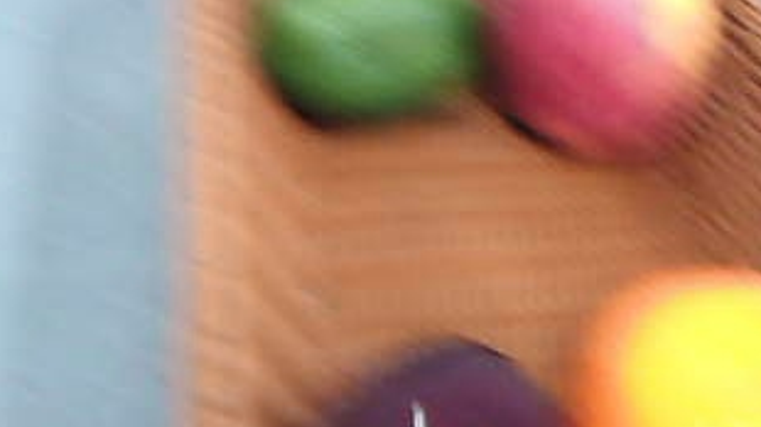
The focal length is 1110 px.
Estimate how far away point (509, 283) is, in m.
0.35
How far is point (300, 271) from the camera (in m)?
0.33
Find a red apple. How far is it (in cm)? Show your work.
Position in the image: (607, 25)
Edges: (490, 23), (716, 55)
Size in pixels = sqrt((716 - 490)**2 + (55 - 23)**2) = 228 px
Actual size ~ 7.8 cm
Depth = focal length * actual size / size in pixels = 1110 * 7.8 / 228 = 38.0 cm
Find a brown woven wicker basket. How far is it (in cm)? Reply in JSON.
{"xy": [347, 246], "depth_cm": 36.1}
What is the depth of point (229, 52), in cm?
34.1
